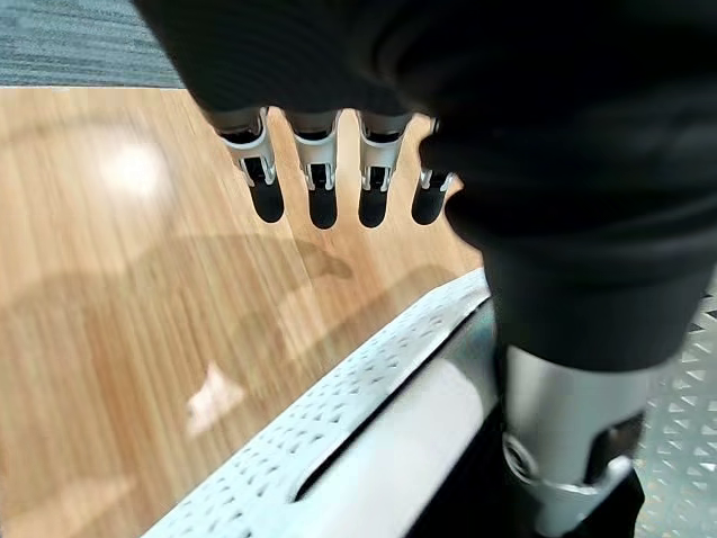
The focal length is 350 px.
Q1. How far back from the lens is the surface at (185, 104)? Use centimetres. Return JSON.
A1. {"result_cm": 21.7}

Q2. Which is nearer to us in this shot, the surface at (393, 303) or the surface at (330, 78)? Return JSON.
A2. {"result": "surface at (330, 78)"}

Q3. Can you tell how far the surface at (538, 474) is from the camera? Use centimetres. Return JSON.
A3. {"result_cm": 8.4}

